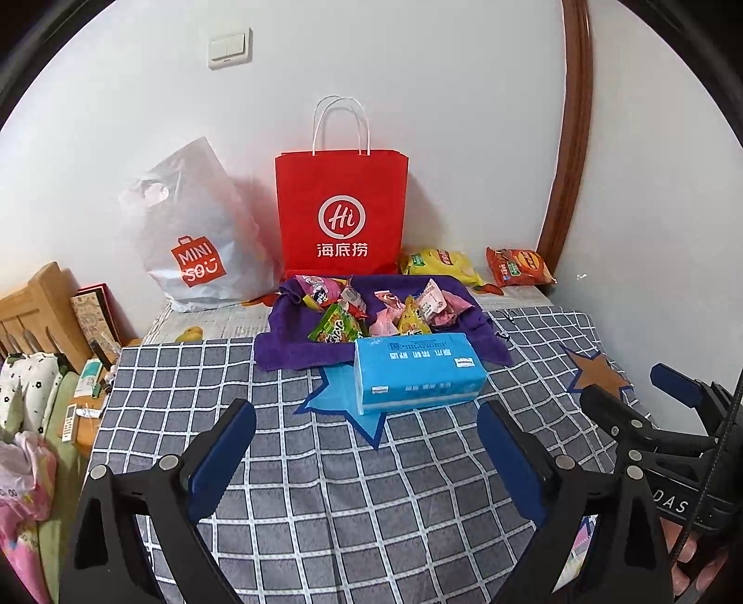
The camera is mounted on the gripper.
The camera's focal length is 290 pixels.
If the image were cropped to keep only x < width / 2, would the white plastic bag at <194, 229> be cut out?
no
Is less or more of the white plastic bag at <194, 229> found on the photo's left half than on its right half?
more
